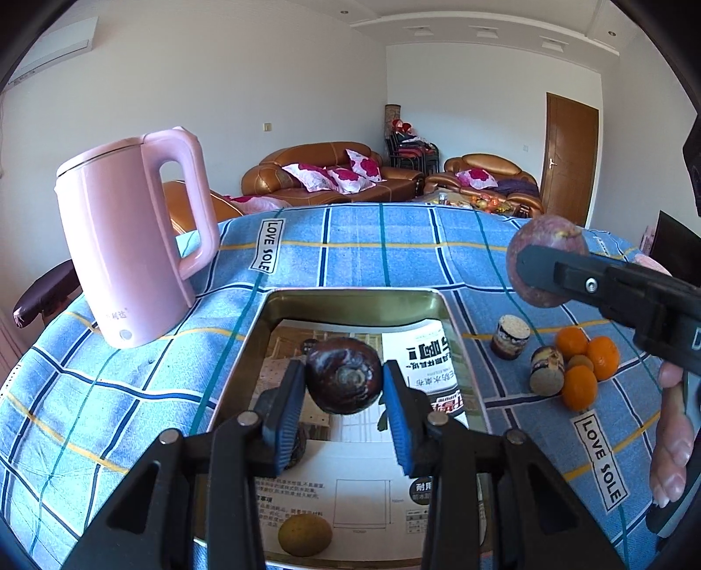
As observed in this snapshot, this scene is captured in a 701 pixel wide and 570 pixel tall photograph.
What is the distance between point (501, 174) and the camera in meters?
2.871

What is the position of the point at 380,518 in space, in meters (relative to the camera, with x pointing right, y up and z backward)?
(0.022, -0.124, -0.113)

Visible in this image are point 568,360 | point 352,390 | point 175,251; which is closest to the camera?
point 352,390

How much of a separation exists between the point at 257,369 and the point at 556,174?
4.505m

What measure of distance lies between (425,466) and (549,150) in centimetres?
451.1

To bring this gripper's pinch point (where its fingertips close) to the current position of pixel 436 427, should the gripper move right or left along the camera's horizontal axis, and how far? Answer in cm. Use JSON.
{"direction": "right", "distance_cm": 2.9}

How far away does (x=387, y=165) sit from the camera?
372.8cm

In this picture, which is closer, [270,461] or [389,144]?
[270,461]

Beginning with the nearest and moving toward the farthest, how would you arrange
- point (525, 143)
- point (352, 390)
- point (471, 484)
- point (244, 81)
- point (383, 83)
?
point (471, 484) < point (352, 390) < point (244, 81) < point (525, 143) < point (383, 83)

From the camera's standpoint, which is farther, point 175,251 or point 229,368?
point 175,251

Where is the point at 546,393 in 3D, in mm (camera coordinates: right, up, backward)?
(170, -78, -166)

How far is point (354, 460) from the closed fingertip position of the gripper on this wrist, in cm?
6.8

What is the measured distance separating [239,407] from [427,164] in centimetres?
406.7

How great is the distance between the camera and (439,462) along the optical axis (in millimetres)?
62

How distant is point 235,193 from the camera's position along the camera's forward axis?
222.8cm

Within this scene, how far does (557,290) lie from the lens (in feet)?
0.308

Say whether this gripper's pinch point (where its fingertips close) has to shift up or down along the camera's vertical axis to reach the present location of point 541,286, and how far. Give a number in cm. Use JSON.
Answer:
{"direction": "up", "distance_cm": 4.1}

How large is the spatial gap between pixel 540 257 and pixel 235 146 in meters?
2.603

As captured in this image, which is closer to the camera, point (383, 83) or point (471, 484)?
point (471, 484)

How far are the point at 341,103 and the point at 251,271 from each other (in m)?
3.556

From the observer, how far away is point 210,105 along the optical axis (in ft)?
5.352

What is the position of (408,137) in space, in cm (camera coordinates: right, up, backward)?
(95.5, 235.0, -329.6)

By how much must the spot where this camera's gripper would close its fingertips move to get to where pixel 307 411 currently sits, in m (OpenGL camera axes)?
(-0.025, -0.044, -0.047)

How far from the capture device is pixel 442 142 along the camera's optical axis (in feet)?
11.273

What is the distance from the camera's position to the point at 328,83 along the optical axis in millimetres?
2517

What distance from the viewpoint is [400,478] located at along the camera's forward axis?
0.134 m

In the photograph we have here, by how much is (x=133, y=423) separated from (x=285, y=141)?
293.6 centimetres
